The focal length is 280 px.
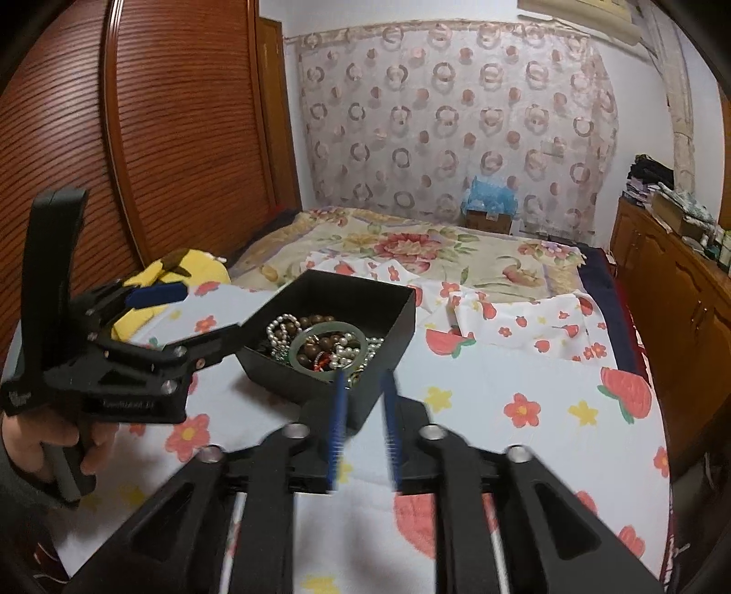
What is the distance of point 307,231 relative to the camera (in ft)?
3.953

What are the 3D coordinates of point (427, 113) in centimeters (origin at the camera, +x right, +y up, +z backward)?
(42.9, 132.0, -153.6)

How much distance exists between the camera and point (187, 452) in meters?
0.192

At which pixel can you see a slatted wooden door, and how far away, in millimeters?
(183, 137), 710 millimeters

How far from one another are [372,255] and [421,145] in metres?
1.161

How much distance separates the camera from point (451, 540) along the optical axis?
0.136 feet

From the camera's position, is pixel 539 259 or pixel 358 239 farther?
pixel 358 239

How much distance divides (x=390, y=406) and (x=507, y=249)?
1154 mm

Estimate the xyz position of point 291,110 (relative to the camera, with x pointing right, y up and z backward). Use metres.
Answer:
(-0.587, 1.600, -1.810)

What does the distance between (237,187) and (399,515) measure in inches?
48.71

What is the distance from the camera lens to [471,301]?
0.659m

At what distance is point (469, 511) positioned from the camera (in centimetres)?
4.8

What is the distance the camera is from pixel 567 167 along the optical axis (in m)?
1.319

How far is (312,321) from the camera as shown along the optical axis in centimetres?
27.9

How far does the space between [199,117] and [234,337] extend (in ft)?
3.541

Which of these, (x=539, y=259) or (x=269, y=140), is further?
(x=269, y=140)

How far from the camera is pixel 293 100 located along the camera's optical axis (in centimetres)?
175.5

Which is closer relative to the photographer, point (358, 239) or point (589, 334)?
point (589, 334)
